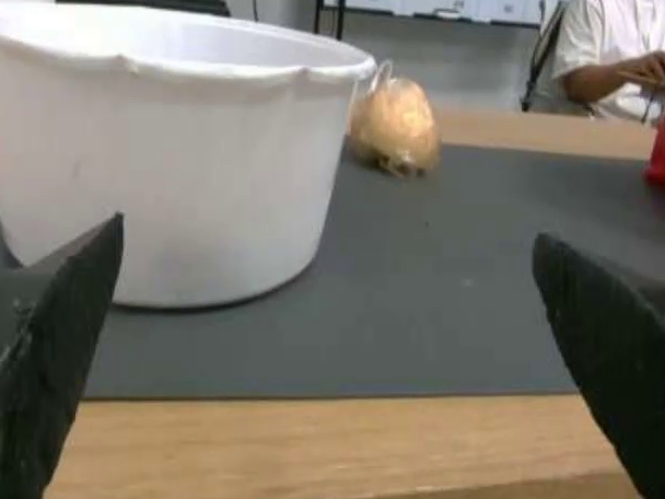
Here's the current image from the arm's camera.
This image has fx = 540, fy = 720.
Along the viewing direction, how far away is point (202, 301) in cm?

27.7

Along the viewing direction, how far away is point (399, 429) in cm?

24.0

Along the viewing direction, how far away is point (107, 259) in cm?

11.8

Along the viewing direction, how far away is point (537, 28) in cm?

328.9

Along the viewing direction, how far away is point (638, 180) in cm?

62.5

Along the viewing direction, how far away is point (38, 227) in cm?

24.2

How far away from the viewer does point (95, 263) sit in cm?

11.1

